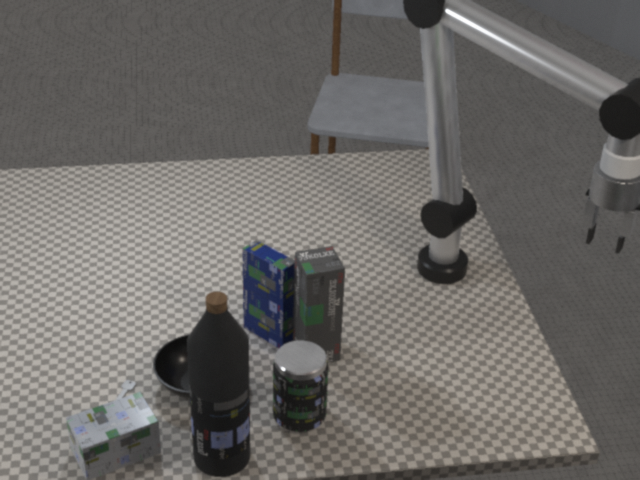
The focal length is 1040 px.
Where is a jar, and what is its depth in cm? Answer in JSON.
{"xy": [300, 386], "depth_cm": 159.2}
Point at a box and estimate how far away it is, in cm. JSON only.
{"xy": [268, 293], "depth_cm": 176.8}
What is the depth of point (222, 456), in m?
1.549
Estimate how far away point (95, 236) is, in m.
2.078
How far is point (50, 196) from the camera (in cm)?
219.2
